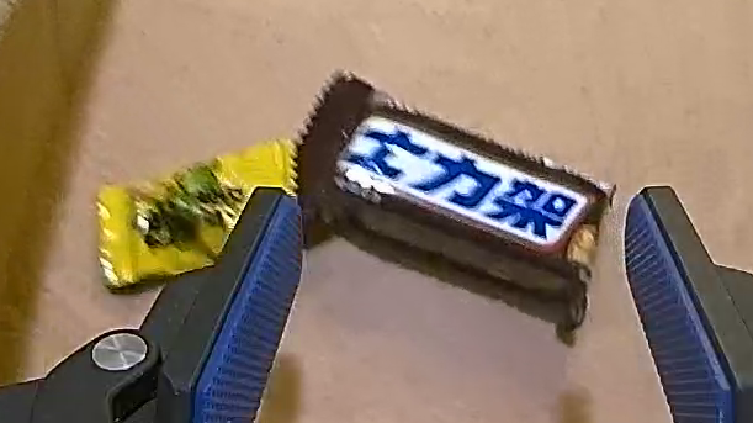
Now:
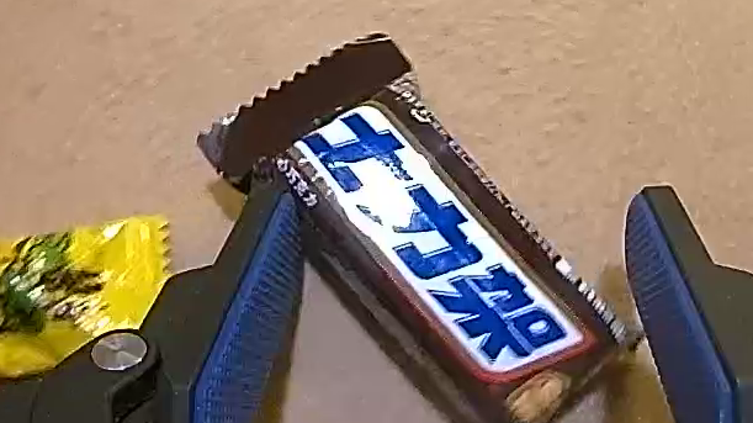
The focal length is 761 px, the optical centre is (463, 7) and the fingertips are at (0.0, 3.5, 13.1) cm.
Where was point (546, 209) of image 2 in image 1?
[565, 151]
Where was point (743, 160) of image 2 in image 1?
[706, 123]
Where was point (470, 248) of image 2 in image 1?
[493, 178]
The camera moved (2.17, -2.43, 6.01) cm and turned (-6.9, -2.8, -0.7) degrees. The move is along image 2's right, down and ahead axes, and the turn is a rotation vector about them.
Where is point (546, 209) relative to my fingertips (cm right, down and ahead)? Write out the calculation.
In image 1: (565, 151)
Lens distortion: small
Without the rotation = (565, 151) rotated by (6.9, 2.8, 0.7) degrees = (600, 60)
Shift in y = 60 − 209 = -149 px
Pixels from centre = 60 − 7 = 53 px
Depth = (focal length × move down − pixels from centre × move ahead) ÷ shift = (761 × (-2.43) − 53 × 6.01) ÷ (-149) = (-1849.23 − 318.53) ÷ (-149) = -2167.76 ÷ (-149) = 14.5 cm
Right of the camera = (x − centre x) × depth ÷ focal length = (546 − 463) × 14.5 ÷ 761 = 1.6 cm
Down from the camera = (y − centre y) × depth ÷ focal length = (209 − 7) × 14.5 ÷ 761 = 3.8 cm
From the fingertips = (right, down, depth) − fingertips = (1.6, 3.8, 14.5) − (0.0, 3.5, 13.1) = (1.6, 0.3, 1.4) cm
Would closing now pinch that exact spot? maybe
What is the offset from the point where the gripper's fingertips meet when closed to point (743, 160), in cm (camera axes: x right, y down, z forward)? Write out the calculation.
In image 1: (706, 123)
Lens distortion: noticeable, but triangulation still works here
Without the rotation = (706, 123) rotated by (6.9, 2.8, 0.7) degrees = (744, 35)
Shift in y = 35 − 160 = -125 px
Pixels from centre = 35 − 7 = 28 px
Depth = (focal length × move down − pixels from centre × move ahead) ÷ shift = (761 × (-2.43) − 28 × 6.01) ÷ (-125) = (-1849.23 − 168.28) ÷ (-125) = -2017.51 ÷ (-125) = 16.1 cm
Right of the camera ≈ 6.4 cm
Down from the camera ≈ 3.5 cm
From the fingertips = (right, down, depth) − fingertips = (6.4, 3.5, 16.1) − (0.0, 3.5, 13.1) = (6.4, 0.0, 3.0) cm
Would closing now pinch that exact spot? no
